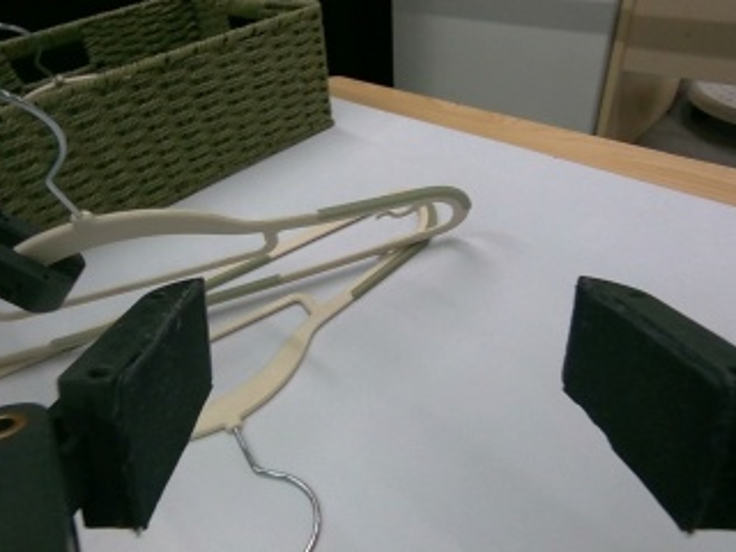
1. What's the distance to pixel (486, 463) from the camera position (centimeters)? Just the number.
23.0
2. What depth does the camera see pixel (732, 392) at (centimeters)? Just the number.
6.4
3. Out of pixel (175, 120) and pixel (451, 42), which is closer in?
pixel (175, 120)
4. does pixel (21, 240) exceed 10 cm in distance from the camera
yes
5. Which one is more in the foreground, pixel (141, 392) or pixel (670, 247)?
pixel (141, 392)
